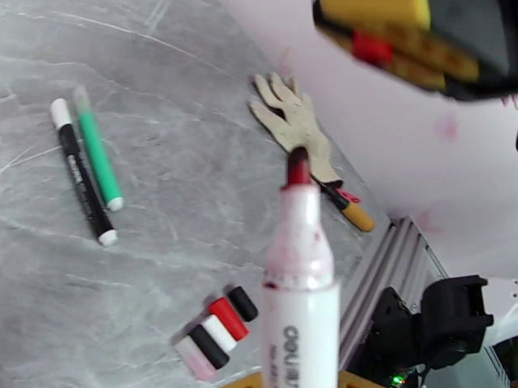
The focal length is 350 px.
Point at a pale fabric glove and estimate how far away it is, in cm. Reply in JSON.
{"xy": [298, 129], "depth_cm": 48.1}
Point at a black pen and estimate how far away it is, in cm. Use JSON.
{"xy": [92, 207], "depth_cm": 22.9}
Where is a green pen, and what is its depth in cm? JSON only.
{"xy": [108, 186], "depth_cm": 24.8}
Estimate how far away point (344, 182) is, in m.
0.544
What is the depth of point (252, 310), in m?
0.296
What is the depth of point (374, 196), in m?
0.654
